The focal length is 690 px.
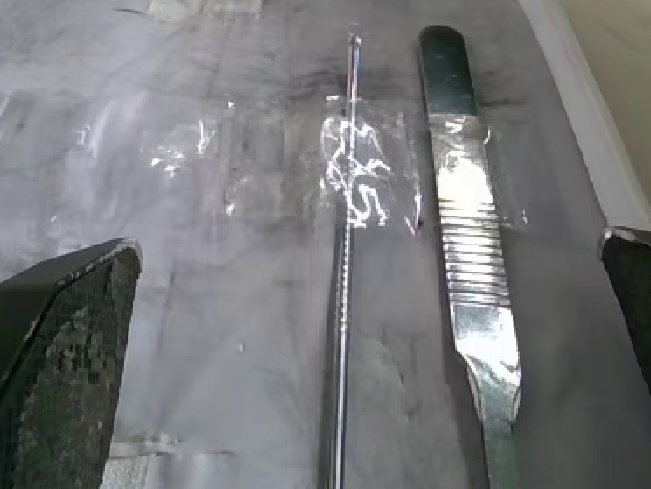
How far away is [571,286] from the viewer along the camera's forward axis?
104mm

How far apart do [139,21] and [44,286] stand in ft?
0.31

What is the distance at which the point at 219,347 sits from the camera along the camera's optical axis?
0.10 metres

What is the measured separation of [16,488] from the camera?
0.06 metres

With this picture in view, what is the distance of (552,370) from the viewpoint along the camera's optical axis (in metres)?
0.09

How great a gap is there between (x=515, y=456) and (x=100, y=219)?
0.07m

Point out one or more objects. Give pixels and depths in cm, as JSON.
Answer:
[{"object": "thin probe", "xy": [342, 286], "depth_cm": 10.3}, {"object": "flat metal handle", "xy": [464, 256], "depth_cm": 10.7}]

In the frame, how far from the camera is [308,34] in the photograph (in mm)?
147

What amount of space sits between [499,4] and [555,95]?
36 mm

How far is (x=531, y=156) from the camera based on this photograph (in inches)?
4.80

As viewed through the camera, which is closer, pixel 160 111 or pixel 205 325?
pixel 205 325

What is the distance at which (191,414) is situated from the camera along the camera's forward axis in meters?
0.09

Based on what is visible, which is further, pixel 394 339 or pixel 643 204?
pixel 643 204

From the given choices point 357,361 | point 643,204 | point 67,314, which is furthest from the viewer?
point 643,204

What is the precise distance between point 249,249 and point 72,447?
42mm

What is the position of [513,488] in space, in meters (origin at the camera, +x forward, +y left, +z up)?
(0.084, -0.022, -0.028)

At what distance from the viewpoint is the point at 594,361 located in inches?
3.75

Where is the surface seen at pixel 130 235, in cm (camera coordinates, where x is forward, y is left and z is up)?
(11.0, 3.1, 0.1)
